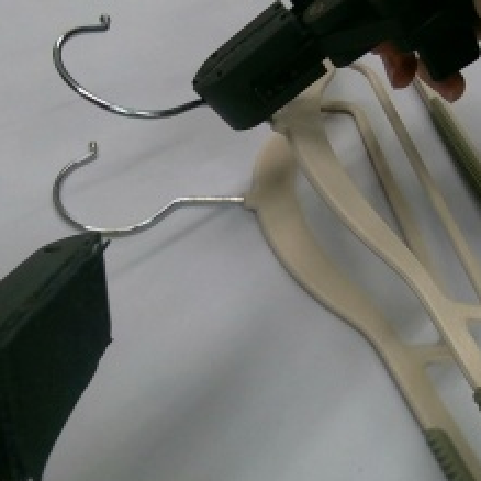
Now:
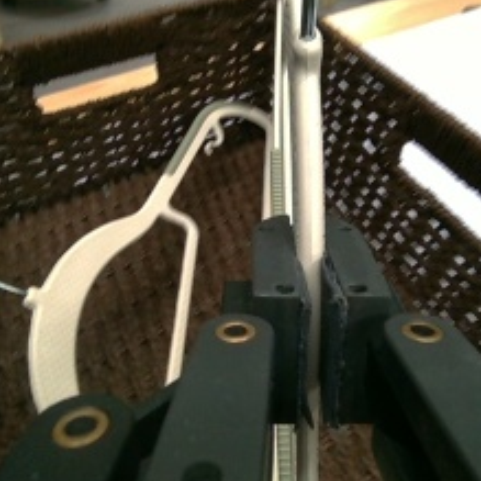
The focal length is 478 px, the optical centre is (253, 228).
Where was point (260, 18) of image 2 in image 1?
out of view
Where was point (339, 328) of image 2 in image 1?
on the gripper
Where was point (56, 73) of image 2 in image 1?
out of view
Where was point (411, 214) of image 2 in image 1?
out of view
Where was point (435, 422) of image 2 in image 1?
on the gripper
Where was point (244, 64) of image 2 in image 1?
out of view
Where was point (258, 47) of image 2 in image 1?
out of view
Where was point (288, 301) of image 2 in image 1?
on the gripper
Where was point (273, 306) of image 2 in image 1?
on the gripper
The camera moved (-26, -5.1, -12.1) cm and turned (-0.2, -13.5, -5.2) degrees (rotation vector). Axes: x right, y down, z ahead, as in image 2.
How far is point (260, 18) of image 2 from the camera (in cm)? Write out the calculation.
Same point in image 1: out of view, so can't triangulate
Depth ~ 32.9 cm
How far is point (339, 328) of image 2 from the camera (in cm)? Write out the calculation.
Same point in image 1: it moves with the camera, so can't triangulate
Depth ~ 8.0 cm
